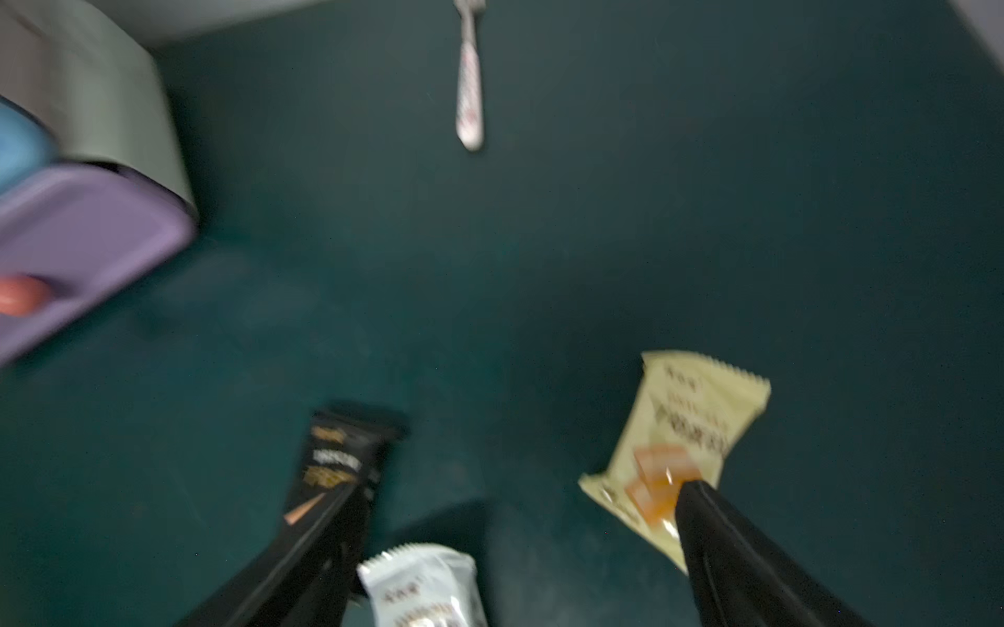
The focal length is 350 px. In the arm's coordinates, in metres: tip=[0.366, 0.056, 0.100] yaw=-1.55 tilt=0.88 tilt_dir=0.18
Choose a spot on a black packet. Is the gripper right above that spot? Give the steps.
Black packet: at (336, 461)
Where the gripper would land: (542, 491)
Offset right in the image ≈ -0.107 m
Offset up in the image ≈ 0.012 m
Image right, in the arm's axes = (cos(yaw), sin(yaw)) = (cos(-1.55), sin(-1.55)) = (0.021, -1.000)
Image up, in the arm's axes = (-sin(yaw), cos(yaw)) = (1.000, 0.021)
Move = offset right × image right + offset up × image up = -0.107 × (0.021, -1.000) + 0.012 × (1.000, 0.021) = (0.010, 0.107) m
New position = tip + move = (0.366, 0.056) + (0.010, 0.107) = (0.376, 0.163) m
Length of the move = √(0.010² + 0.107²) = 0.107 m
Lined up (within 0.02 m)? 0.107 ≥ 0.02, so no
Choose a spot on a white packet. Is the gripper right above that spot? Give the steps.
White packet: at (418, 580)
Where the gripper would land: (542, 491)
Offset right in the image ≈ -0.057 m
Offset up in the image ≈ -0.035 m
Image right, in the arm's axes = (cos(yaw), sin(yaw)) = (cos(-1.55), sin(-1.55)) = (0.021, -1.000)
Image up, in the arm's axes = (-sin(yaw), cos(yaw)) = (1.000, 0.021)
Move = offset right × image right + offset up × image up = -0.057 × (0.021, -1.000) + (-0.035) × (1.000, 0.021) = (-0.036, 0.056) m
New position = tip + move = (0.366, 0.056) + (-0.036, 0.056) = (0.330, 0.112) m
Length of the move = √((-0.036)² + 0.056²) = 0.067 m
Lined up (within 0.02 m)? 0.067 ≥ 0.02, so no
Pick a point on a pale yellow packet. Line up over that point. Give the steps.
Pale yellow packet: at (690, 413)
Where the gripper would land: (542, 491)
Offset right in the image ≈ 0.074 m
Offset up in the image ≈ 0.034 m
Image right, in the arm's axes = (cos(yaw), sin(yaw)) = (cos(-1.55), sin(-1.55)) = (0.021, -1.000)
Image up, in the arm's axes = (-sin(yaw), cos(yaw)) = (1.000, 0.021)
Move = offset right × image right + offset up × image up = 0.074 × (0.021, -1.000) + 0.034 × (1.000, 0.021) = (0.036, -0.073) m
New position = tip + move = (0.366, 0.056) + (0.036, -0.073) = (0.402, -0.017) m
Length of the move = √(0.036² + (-0.073)²) = 0.081 m
Lined up already (within 0.02 m)? 0.081 ≥ 0.02, so no
